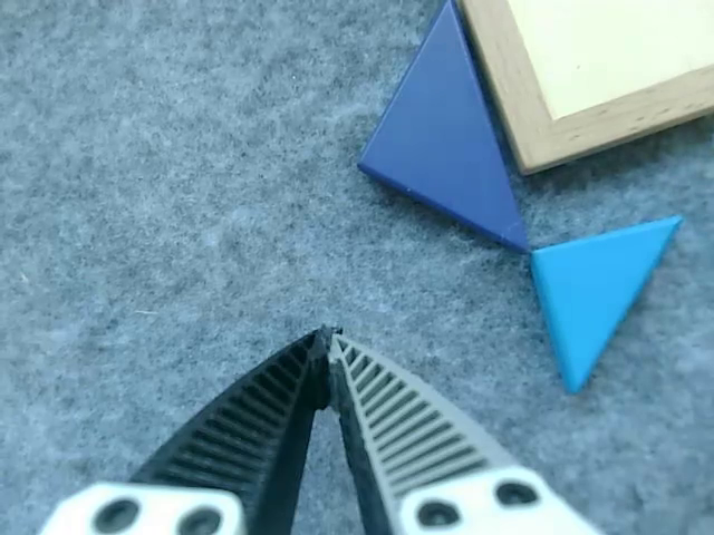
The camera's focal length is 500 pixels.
Operator: depth of point [116, 194]
[A] 29.6 centimetres
[B] 14.6 centimetres
Robot: [B]
Operator: depth of point [546, 253]
[A] 11.6 centimetres
[B] 7.5 centimetres
Robot: [A]
Operator: depth of the dark blue triangle @ [446, 151]
[A] 7.0 centimetres
[B] 12.2 centimetres
Robot: [B]
